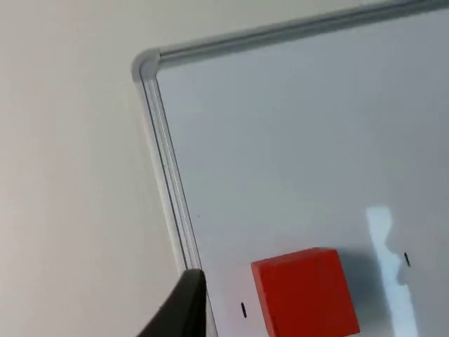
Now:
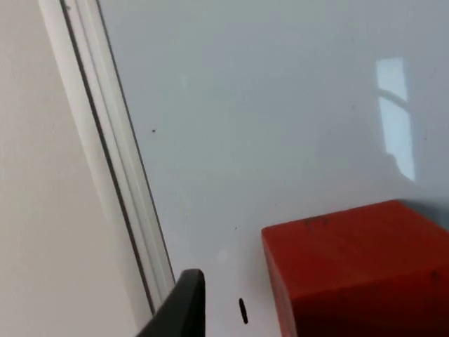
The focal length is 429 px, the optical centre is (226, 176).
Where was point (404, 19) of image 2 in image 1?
[316, 165]
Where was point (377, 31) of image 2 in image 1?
[303, 171]
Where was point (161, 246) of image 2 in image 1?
hidden
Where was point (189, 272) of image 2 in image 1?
on the gripper
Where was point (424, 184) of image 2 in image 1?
[338, 245]
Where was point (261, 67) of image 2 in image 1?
[249, 188]
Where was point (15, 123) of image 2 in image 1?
[132, 218]
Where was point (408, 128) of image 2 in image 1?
[326, 216]
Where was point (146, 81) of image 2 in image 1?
[194, 196]
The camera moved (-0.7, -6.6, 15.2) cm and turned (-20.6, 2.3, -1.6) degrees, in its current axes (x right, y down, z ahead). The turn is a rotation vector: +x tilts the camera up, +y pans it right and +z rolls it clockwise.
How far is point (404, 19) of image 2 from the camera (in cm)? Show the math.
Same point in image 1: (316, 165)
Lens distortion: small
Corrected for the turn = (316, 165) rotated by (20.6, -2.3, 1.6) degrees = (307, 5)
Shift in x = 307 - 404 = -97 px
Pixels from centre = 307 - 226 = 81 px
Depth = (focal length * move right - pixels from centre * move ahead) / shift = (429 * (-0.7) - 81 * 15.2) / (-97) = (-300.3 - 1231.2) / (-97) = -1531.5 / (-97) = 15.8 cm
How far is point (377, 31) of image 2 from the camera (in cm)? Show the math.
Same point in image 1: (303, 171)
Lens distortion: small
Corrected for the turn = (303, 171) rotated by (20.6, -2.3, 1.6) degrees = (292, 12)
Shift in x = 292 - 377 = -85 px
Pixels from centre = 292 - 226 = 66 px
Depth = (focal length * move right - pixels from centre * move ahead) / shift = (429 * (-0.7) - 66 * 15.2) / (-85) = (-300.3 - 1003.2) / (-85) = -1303.5 / (-85) = 15.3 cm
